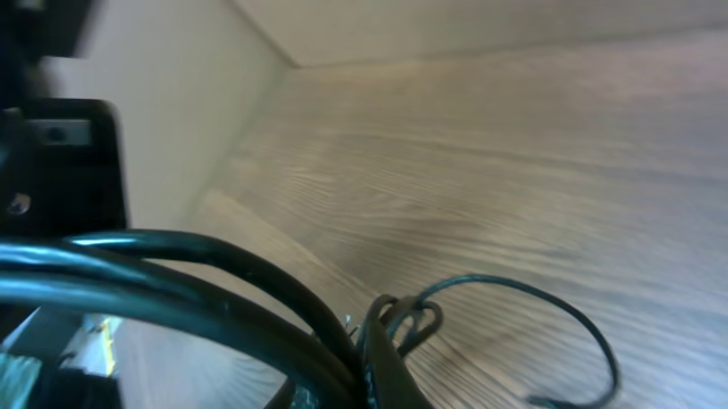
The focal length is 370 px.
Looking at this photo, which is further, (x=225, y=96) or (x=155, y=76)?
(x=225, y=96)

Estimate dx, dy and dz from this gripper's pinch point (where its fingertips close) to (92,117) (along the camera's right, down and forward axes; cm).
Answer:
(-10.0, -6.7, 4.2)

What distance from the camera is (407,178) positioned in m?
0.504

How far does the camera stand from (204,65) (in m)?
0.886

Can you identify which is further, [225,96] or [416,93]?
[225,96]

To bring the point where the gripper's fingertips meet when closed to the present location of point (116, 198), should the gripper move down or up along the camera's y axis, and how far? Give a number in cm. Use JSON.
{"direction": "up", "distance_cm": 3.7}

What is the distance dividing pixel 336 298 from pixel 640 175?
0.352 metres

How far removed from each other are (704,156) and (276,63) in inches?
36.34

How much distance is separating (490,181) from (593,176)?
10.2 cm

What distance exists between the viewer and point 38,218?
0.132 m

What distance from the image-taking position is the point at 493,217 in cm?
39.4

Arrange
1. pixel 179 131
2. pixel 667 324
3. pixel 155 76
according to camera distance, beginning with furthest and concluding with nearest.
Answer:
1. pixel 179 131
2. pixel 155 76
3. pixel 667 324

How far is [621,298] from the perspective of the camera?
0.944ft

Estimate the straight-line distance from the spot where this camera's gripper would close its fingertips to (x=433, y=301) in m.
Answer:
0.310

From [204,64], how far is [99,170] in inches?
33.43

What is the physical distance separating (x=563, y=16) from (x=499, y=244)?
27.8 centimetres

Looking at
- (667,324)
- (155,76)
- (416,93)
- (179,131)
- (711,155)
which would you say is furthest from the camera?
(179,131)

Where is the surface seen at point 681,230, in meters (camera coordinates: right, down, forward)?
(0.251, 0.021, 0.285)

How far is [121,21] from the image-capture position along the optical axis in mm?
763

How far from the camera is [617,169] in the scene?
13.31 inches

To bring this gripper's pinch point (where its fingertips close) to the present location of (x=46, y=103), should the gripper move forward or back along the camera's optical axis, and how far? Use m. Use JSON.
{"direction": "forward", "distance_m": 0.038}

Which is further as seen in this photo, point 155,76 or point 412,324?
point 155,76

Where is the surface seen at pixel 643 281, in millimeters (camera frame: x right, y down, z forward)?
(220, 61, 284)

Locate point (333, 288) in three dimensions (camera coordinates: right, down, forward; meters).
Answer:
(-0.035, 0.113, 0.490)

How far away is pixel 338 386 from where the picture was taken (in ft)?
0.212

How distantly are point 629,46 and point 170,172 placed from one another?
91.9 centimetres

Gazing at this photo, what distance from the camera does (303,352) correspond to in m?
0.065
